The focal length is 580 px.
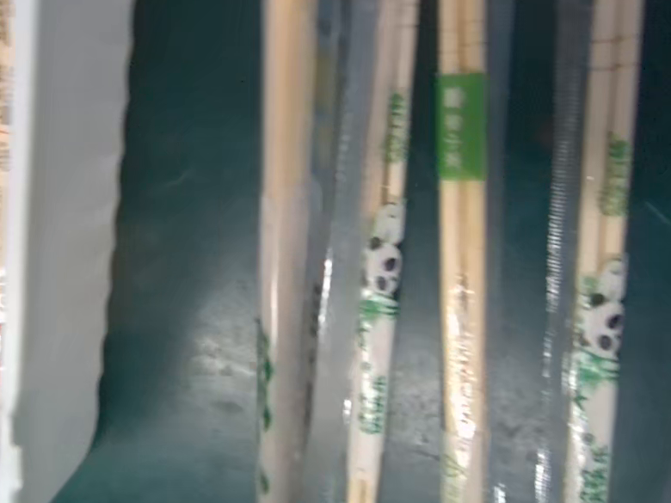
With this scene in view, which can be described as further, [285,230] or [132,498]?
[132,498]

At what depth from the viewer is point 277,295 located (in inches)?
2.72

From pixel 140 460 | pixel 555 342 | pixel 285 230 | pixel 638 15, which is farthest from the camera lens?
pixel 140 460

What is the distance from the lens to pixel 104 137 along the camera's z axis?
0.563 feet

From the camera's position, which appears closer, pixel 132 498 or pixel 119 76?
pixel 119 76

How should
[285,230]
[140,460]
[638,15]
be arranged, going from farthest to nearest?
[140,460] → [638,15] → [285,230]

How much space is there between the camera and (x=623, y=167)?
0.162 m

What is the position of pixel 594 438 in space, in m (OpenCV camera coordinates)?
(0.072, 0.050, 0.179)

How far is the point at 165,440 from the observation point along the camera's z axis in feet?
0.680

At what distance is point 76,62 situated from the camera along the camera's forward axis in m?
0.144

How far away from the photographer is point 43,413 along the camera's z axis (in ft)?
0.514

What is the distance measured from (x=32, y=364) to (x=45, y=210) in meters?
0.038

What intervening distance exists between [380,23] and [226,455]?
0.466 ft

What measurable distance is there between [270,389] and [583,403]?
0.132m

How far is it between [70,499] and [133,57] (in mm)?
164

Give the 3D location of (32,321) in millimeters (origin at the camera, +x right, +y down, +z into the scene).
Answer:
(-78, 17, 139)

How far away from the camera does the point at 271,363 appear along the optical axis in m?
0.072

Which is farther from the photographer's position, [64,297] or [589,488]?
[589,488]

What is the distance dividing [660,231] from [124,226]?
158 mm

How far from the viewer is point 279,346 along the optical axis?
7.0 centimetres

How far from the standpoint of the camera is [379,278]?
0.178 meters

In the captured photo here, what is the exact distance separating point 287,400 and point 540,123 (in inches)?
4.72

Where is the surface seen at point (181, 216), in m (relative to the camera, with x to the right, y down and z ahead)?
(-0.052, -0.011, 0.186)
